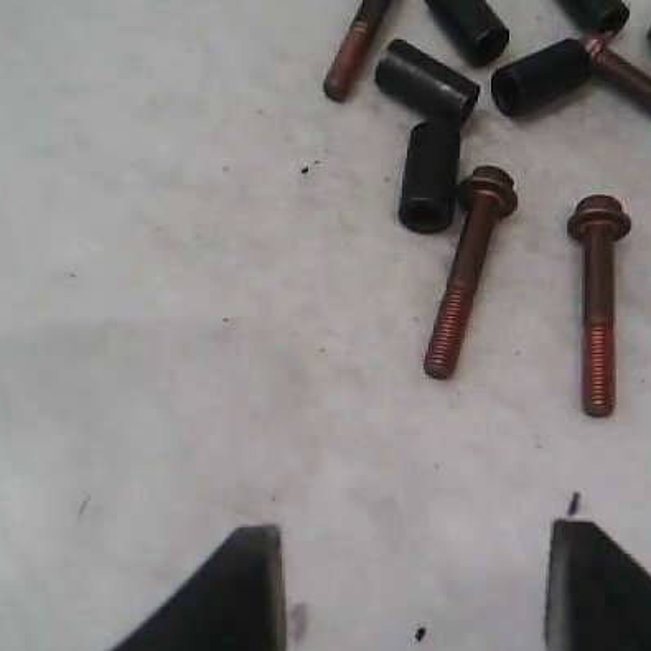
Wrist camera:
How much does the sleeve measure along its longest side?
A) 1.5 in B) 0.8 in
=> A
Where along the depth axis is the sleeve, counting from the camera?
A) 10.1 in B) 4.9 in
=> A
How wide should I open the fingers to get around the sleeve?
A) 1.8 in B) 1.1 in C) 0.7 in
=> C
